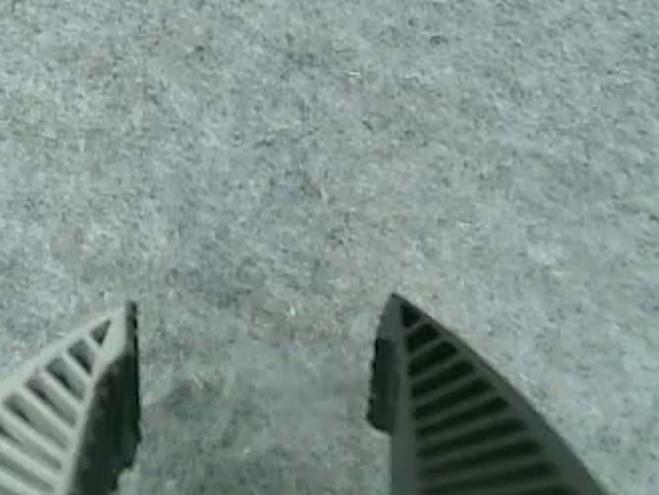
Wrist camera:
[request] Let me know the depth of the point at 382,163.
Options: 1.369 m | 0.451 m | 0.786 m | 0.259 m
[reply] 0.259 m
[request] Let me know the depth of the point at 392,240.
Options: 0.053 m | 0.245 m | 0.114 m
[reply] 0.245 m
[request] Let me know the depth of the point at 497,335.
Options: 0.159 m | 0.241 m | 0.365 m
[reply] 0.241 m
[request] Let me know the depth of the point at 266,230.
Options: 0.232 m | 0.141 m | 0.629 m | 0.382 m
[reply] 0.232 m
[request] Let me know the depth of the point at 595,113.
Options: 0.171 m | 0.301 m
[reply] 0.301 m
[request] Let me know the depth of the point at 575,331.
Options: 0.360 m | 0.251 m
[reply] 0.251 m
